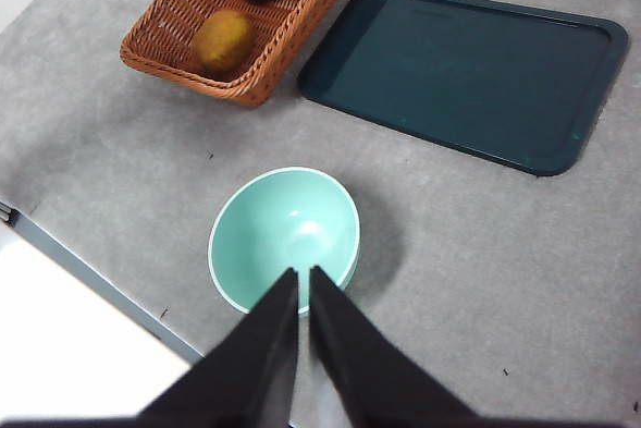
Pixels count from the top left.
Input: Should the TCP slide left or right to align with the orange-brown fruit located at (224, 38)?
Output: left
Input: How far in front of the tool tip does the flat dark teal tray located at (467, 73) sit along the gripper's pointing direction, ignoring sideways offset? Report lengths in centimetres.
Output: 34.4
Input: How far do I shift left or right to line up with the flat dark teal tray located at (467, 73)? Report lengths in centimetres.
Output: right: 15.1
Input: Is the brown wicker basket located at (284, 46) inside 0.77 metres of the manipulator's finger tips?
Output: yes
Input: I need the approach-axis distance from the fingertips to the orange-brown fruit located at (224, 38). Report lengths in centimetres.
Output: 40.7
